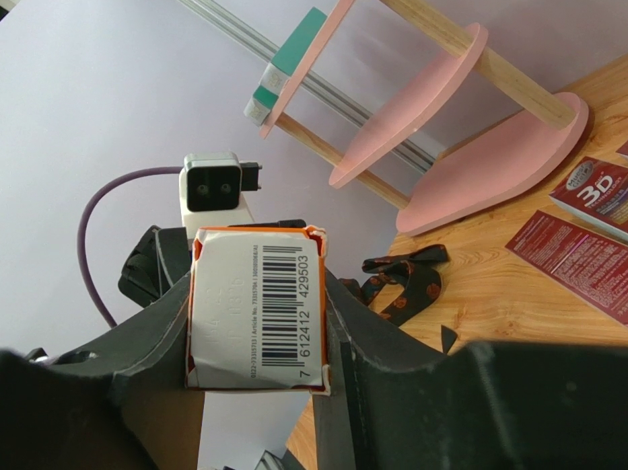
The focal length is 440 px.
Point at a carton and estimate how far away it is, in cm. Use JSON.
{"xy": [627, 282], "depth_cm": 33.9}
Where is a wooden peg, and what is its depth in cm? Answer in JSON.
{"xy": [295, 129], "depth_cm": 84.9}
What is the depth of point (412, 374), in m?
0.043
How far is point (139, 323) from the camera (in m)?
0.094
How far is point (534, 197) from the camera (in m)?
0.577
